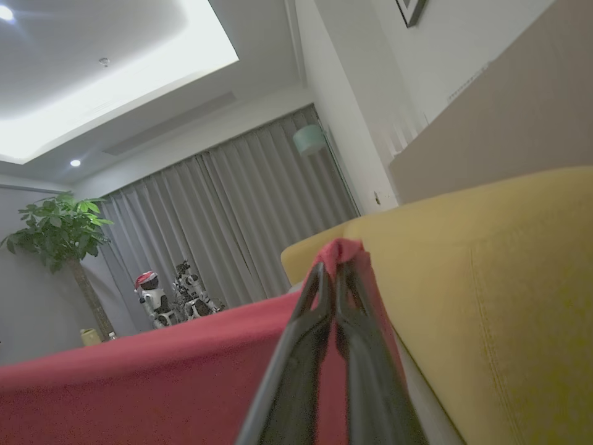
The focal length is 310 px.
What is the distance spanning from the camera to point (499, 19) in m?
0.82

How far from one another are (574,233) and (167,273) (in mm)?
3979

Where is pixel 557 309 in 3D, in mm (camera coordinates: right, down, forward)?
(251, 83, 258)

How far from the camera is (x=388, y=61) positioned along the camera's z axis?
1617 millimetres

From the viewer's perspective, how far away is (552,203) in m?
0.29

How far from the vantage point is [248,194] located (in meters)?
3.69

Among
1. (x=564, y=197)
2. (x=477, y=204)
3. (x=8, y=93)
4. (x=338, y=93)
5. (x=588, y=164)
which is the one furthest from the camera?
(x=8, y=93)

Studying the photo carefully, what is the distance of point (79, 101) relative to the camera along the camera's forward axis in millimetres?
2786

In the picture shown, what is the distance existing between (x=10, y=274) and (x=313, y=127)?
9.479ft

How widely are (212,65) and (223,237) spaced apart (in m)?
1.78

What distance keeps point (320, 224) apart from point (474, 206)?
3.22m

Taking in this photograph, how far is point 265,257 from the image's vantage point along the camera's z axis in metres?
3.65

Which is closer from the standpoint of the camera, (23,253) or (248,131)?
(23,253)

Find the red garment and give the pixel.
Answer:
(120, 383)

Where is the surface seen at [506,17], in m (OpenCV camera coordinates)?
(0.568, -0.559, 0.791)

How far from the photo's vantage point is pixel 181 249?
3.76 metres

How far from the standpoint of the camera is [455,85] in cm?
115.9

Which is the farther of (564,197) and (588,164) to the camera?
(588,164)
